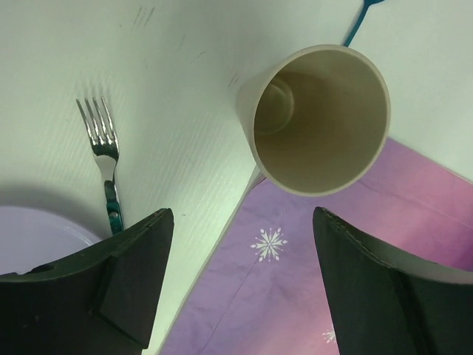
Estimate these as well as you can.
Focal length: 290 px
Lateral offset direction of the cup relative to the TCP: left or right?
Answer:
Right.
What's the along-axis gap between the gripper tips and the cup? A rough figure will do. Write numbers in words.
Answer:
Eleven centimetres.
